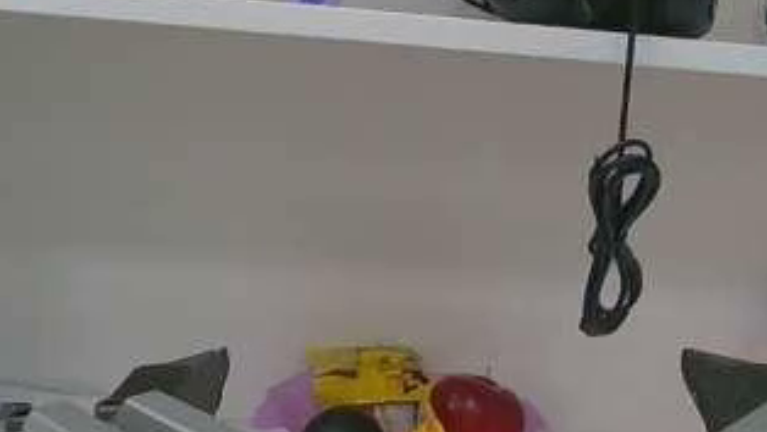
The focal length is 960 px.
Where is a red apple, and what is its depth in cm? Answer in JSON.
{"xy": [479, 411], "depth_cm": 68.9}
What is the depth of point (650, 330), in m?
0.837
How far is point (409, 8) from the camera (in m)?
0.793
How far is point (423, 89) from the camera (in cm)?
79.7
